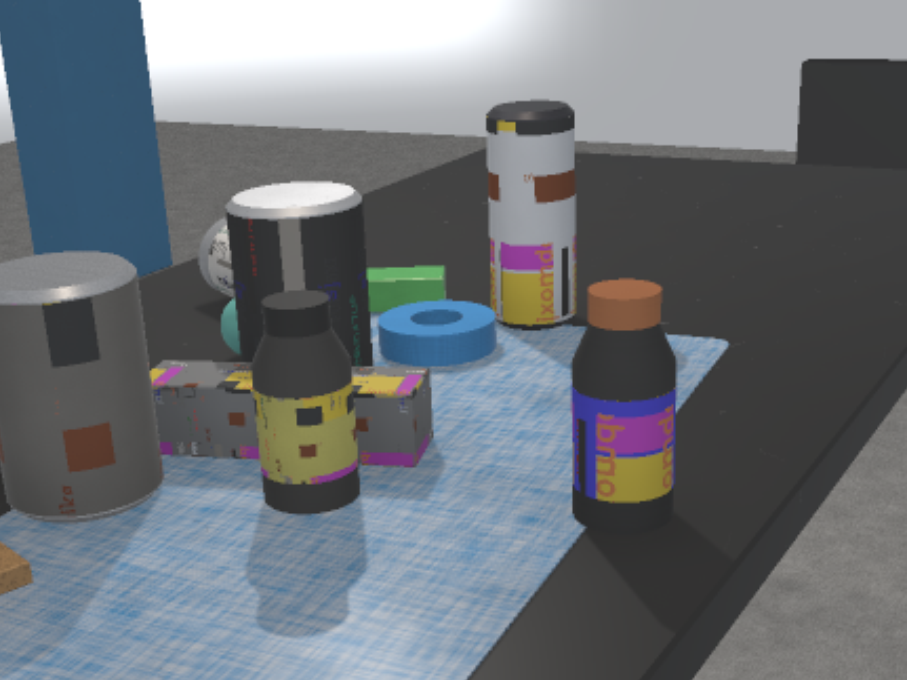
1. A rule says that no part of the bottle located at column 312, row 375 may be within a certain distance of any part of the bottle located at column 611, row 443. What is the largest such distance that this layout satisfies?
roughly 9.9 cm
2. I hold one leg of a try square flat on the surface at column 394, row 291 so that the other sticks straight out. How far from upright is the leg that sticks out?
roughly 88 degrees
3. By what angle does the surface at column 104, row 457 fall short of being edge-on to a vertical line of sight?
roughly 0 degrees
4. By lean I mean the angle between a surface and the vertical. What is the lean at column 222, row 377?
roughly 89 degrees
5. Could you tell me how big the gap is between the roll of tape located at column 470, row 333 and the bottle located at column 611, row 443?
roughly 19.7 cm
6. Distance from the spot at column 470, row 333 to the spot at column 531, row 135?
roughly 12.2 cm
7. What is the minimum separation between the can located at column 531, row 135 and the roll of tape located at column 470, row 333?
roughly 1.5 cm
